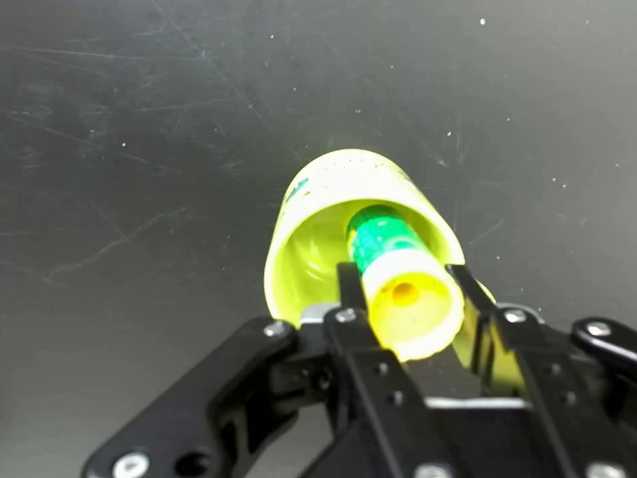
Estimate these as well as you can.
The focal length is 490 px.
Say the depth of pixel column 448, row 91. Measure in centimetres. Around 27.1 centimetres.
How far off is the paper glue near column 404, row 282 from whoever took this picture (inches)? The paper glue near column 404, row 282 sits about 6.5 inches away.
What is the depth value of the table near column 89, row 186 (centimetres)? Roughly 29.0 centimetres from the viewpoint.
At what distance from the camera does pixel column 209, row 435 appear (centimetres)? The camera is 8.7 centimetres from pixel column 209, row 435.
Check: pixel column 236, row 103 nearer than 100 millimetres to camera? no
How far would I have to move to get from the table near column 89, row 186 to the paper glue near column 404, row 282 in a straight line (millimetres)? Straight line: 213 millimetres.
